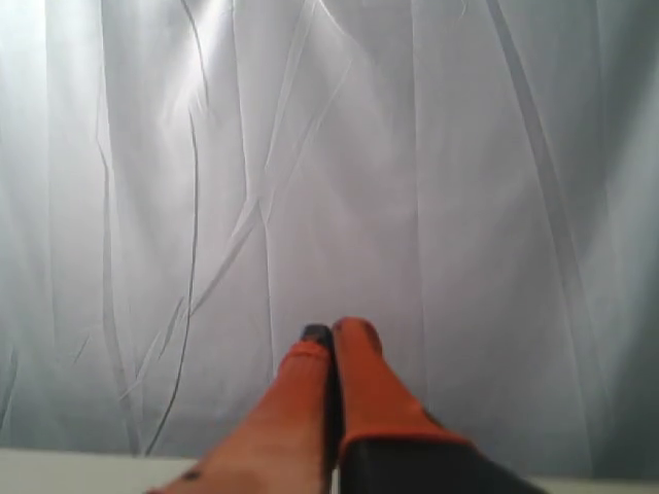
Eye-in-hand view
the spot at column 548, row 337 z distance from camera: 74.8 cm
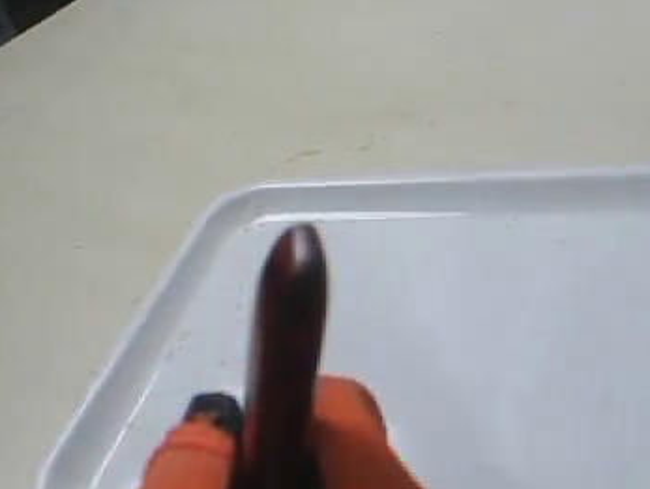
the spot at column 465, row 255 z distance from camera: 37.1 cm
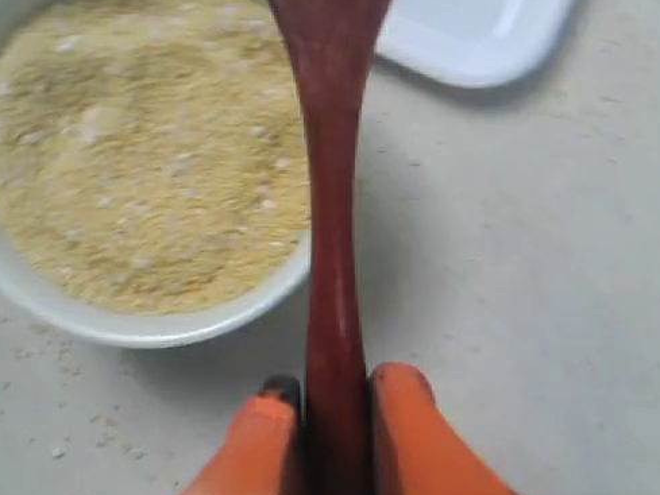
the spot at column 583, row 53 z distance from camera: 24.8 cm
